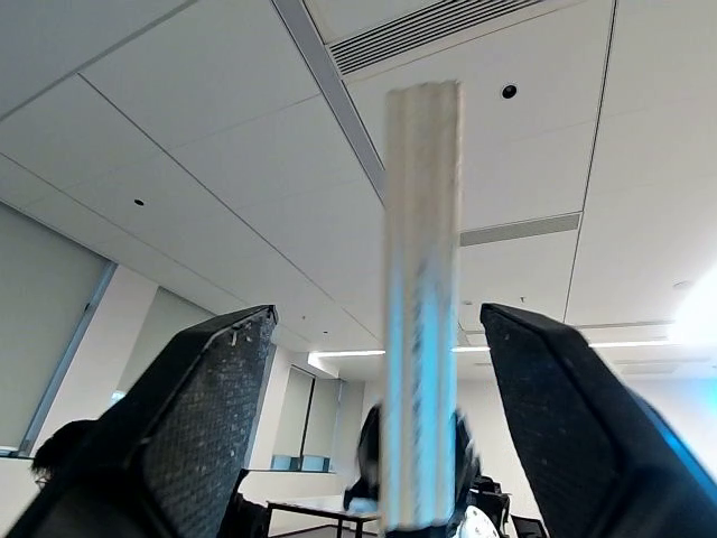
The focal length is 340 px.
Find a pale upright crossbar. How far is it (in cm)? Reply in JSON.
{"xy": [424, 280], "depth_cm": 9.6}
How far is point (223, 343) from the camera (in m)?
0.07
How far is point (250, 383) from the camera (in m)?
0.09
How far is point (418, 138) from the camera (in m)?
0.10
